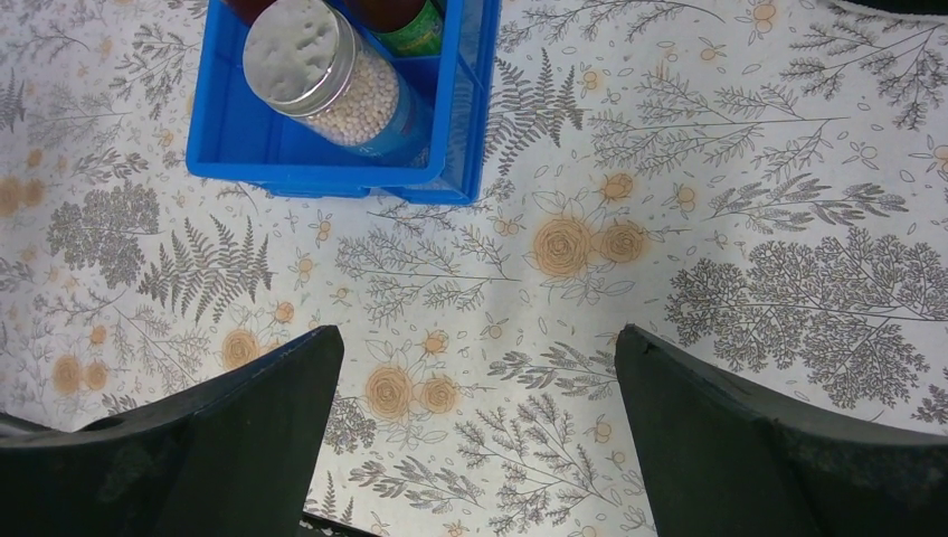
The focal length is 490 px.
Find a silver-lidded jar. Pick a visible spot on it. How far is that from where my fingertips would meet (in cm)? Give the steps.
Where the fingertips would meet: pixel (476, 333), depth ≈ 14.9 cm
Silver-lidded jar: pixel (318, 73), depth ≈ 22.8 cm
Forward = object depth - fingertip depth = 22.8 - 14.9 = 7.9 cm
Right of the fingertips ≈ -7.5 cm
Down from the fingertips ≈ -11.3 cm
Distance = √(forward² + right² + down²) = √(7.9² + (-7.5)² + (-11.3)²) = 15.7 cm
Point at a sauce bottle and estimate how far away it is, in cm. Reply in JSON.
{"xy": [403, 22], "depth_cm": 29.5}
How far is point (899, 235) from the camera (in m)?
0.283
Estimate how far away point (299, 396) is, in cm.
11.5
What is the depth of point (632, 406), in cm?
13.2
